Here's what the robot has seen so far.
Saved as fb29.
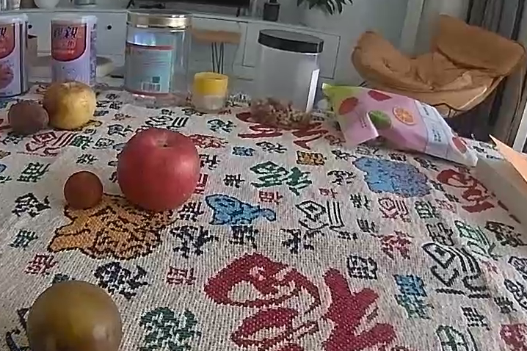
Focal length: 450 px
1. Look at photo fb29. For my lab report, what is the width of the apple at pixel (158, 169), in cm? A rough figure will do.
6
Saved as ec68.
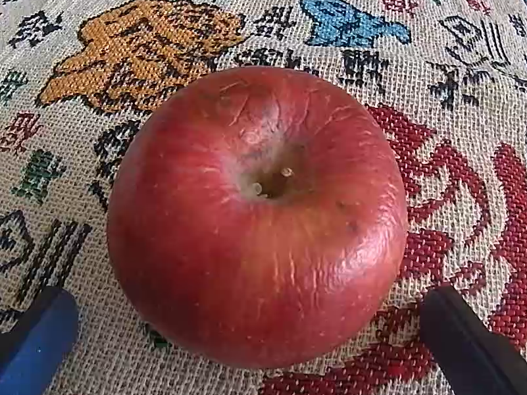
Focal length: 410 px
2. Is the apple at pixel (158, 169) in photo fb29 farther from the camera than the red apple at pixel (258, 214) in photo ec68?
Yes.
